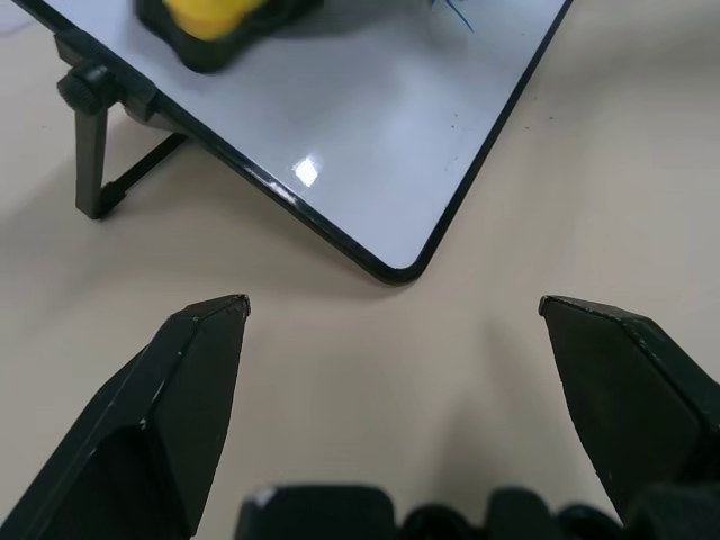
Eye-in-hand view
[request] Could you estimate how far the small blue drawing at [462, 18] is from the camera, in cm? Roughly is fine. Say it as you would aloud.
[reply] Twenty centimetres.
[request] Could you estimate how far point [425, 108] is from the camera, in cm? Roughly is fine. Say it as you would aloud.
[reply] Seventeen centimetres.
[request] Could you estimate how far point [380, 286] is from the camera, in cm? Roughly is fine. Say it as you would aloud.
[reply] Fifteen centimetres.
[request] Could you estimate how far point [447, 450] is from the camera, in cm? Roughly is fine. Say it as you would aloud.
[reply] Eleven centimetres.
